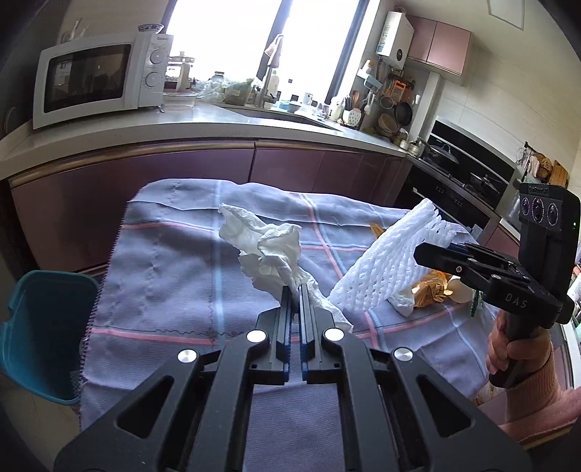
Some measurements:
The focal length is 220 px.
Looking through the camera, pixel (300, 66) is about 1.24 metres away.
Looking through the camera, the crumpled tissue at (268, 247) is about 0.13 metres away.
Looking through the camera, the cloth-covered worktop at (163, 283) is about 0.19 metres away.
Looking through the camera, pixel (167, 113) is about 0.49 metres away.
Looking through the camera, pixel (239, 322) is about 0.19 metres away.
